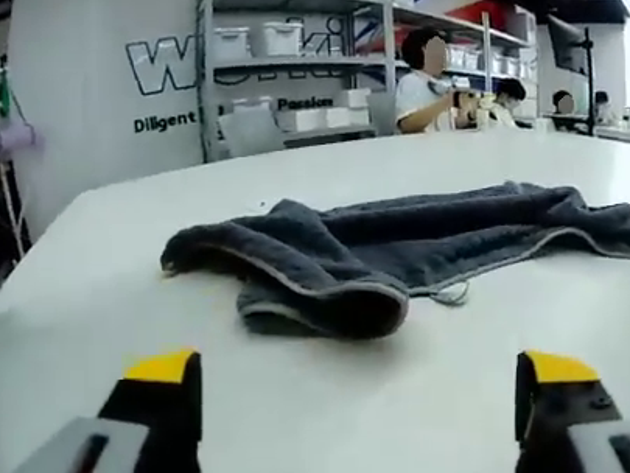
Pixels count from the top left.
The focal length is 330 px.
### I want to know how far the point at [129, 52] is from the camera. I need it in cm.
Around 198.5 centimetres.

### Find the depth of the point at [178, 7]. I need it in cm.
Around 203.1 centimetres.

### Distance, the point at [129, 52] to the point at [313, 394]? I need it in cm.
Around 278.0 centimetres.

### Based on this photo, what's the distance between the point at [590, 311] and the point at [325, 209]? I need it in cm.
Around 40.0 centimetres.

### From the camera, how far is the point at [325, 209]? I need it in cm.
Around 52.0 centimetres.

